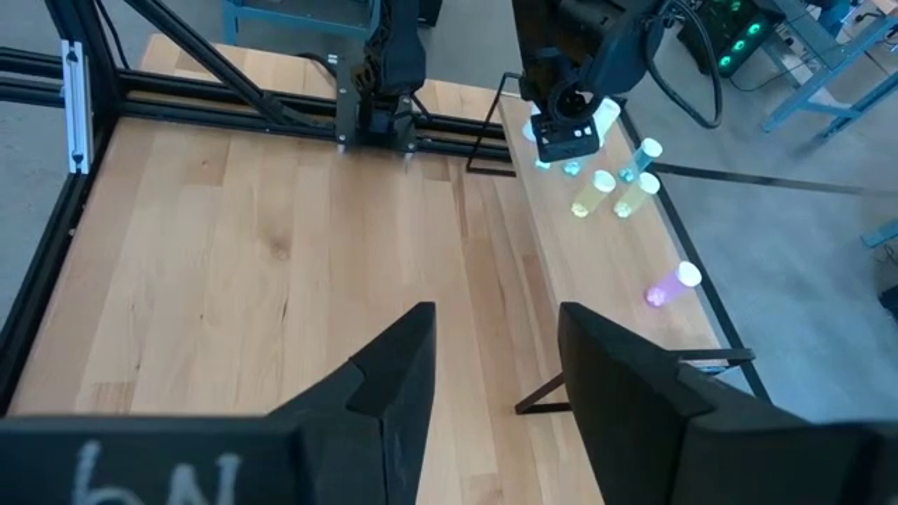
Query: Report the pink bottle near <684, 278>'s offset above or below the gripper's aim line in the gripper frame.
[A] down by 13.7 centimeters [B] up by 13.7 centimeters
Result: A
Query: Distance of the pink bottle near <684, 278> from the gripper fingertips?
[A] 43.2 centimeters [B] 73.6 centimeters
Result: A
